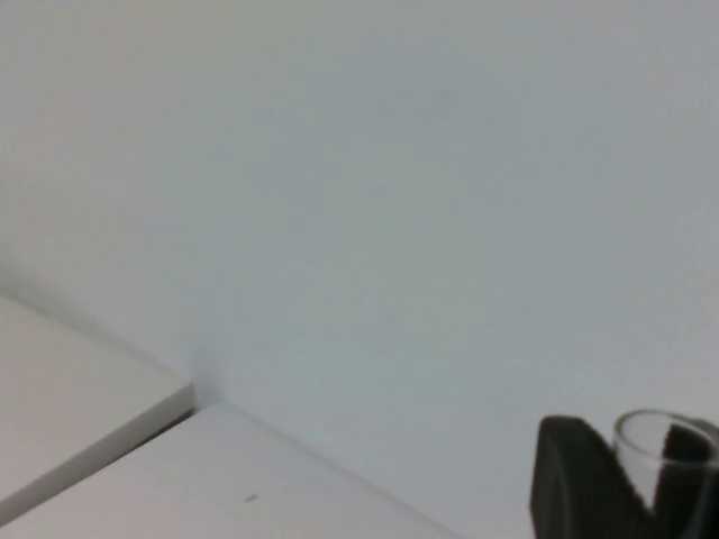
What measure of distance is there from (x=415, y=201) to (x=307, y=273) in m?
0.133

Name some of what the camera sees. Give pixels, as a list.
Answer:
- tube (651,431)

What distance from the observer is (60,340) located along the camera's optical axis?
31.65 inches

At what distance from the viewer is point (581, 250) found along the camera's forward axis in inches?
16.06

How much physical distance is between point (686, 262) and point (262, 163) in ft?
1.046

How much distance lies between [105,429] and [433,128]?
1.438 feet

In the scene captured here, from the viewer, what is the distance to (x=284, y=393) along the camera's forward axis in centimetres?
64.1

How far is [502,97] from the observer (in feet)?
1.318

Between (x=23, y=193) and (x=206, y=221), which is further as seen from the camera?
(x=23, y=193)

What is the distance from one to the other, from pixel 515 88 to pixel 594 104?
0.154 feet

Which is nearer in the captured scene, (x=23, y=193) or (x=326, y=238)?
(x=326, y=238)

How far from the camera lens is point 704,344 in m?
0.382

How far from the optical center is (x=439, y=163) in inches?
17.56

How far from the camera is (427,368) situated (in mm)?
523

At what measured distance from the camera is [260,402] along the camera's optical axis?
0.670 m

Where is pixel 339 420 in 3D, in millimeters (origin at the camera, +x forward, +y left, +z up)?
(606, 9, -128)

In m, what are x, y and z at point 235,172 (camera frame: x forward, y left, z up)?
(0.569, 0.096, 0.088)

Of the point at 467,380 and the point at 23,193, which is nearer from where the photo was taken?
the point at 467,380
